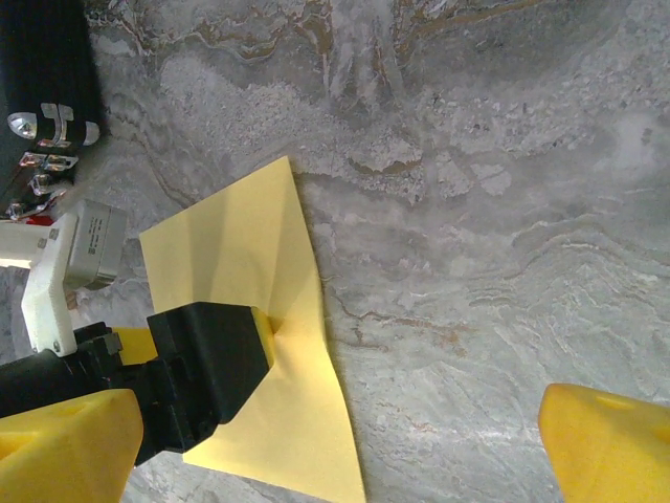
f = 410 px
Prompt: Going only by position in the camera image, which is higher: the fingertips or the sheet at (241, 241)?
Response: In the camera image, the sheet at (241, 241) appears higher than the fingertips.

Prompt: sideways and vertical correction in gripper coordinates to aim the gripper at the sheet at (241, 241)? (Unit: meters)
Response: Go 0.062 meters left and 0.035 meters down.

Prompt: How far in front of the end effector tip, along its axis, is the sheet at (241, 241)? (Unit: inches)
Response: 6.9 inches in the pointing direction.

